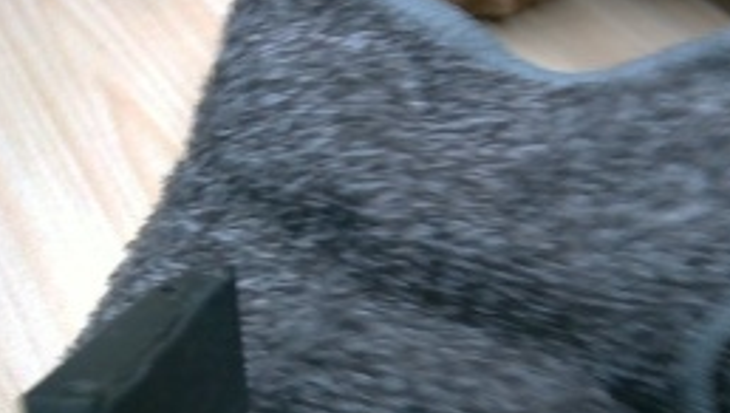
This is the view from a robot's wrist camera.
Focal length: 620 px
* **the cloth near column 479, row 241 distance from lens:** 4.8 inches
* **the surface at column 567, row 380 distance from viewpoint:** 4.3 inches
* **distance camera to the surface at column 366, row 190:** 5.1 inches
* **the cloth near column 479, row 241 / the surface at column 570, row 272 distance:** 0.7 inches
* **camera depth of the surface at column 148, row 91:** 7.4 inches
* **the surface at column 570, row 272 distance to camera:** 4.5 inches
